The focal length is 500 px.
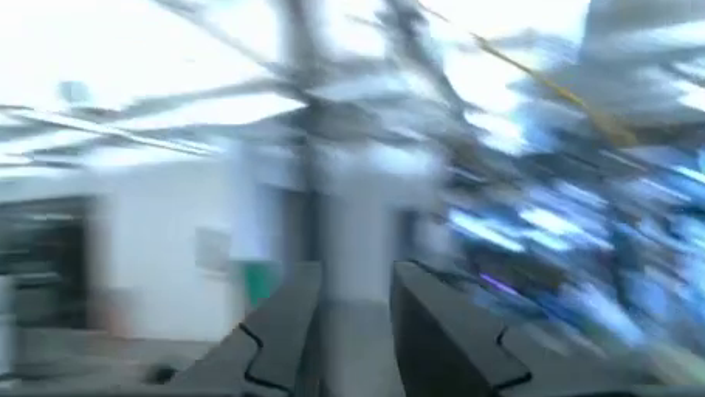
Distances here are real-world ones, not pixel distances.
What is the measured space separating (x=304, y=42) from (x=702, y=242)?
3.25 m

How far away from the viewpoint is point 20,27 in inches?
131.01

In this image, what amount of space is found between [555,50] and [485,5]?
2.350ft

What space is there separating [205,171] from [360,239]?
1504 millimetres

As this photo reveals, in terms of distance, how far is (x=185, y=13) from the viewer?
3.56 meters

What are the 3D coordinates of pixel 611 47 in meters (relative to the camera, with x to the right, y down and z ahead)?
(1.958, -1.149, 3.925)

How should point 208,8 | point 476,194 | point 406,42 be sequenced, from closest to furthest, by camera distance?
point 208,8, point 406,42, point 476,194

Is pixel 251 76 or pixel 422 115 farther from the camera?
pixel 422 115

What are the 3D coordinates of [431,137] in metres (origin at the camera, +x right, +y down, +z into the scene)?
(0.714, -0.561, 4.658)

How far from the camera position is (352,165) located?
15.122 ft

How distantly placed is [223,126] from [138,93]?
30.94 inches

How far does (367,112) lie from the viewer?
15.282 ft

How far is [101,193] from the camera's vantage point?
415.6cm

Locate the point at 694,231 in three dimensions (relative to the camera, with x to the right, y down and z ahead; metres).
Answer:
(2.537, 0.248, 3.880)

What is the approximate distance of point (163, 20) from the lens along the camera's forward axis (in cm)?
357.2

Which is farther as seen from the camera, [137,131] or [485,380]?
[137,131]

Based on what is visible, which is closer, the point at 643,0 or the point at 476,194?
the point at 643,0

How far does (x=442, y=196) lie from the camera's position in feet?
14.86

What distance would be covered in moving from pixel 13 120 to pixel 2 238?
114.0cm

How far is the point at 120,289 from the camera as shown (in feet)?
13.12

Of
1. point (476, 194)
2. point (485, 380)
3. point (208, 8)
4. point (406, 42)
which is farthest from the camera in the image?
point (476, 194)

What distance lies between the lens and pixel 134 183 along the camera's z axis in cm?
423.6

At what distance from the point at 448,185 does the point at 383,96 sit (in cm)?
97.8
